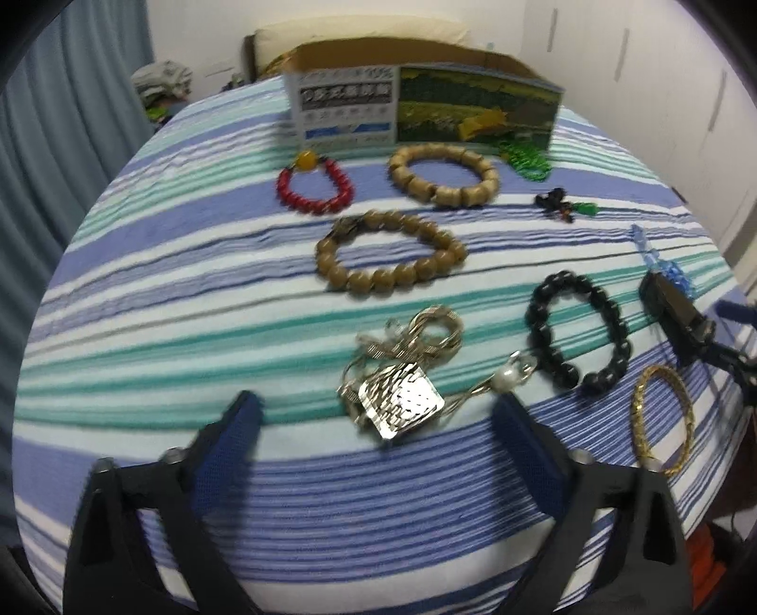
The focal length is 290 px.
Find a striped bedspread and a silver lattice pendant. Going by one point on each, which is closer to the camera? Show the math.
Striped bedspread: at (185, 295), depth ≈ 14.4 cm
Silver lattice pendant: at (398, 398), depth ≈ 10.8 cm
Comparison: 10.8 < 14.4
Answer: silver lattice pendant
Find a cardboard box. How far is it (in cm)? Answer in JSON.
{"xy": [356, 92], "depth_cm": 19.0}
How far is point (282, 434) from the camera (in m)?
0.106
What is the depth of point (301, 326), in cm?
13.4
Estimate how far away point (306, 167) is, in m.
0.212
